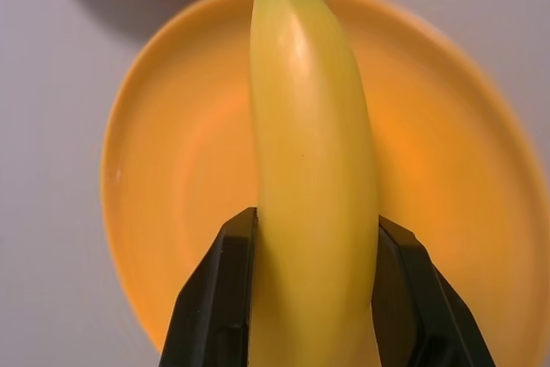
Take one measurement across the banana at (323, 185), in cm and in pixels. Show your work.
True size: about 2.9 cm
Endpoints: (260, 185), (376, 186)
Size in the image = sqrt((376 - 260)^2 + (186 - 185)^2) = 116 px
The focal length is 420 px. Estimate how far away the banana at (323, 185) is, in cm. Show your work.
Distance from the camera = focal length * true size / size in the image = 420 * 2.9 / 116 = 10.5 cm
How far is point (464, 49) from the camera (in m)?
0.13
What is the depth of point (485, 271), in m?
0.14
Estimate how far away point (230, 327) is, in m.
0.08
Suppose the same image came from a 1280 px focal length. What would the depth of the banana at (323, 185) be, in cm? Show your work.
Distance from the camera = focal length * true size / size in the image = 1280 * 2.9 / 116 = 32.0 cm
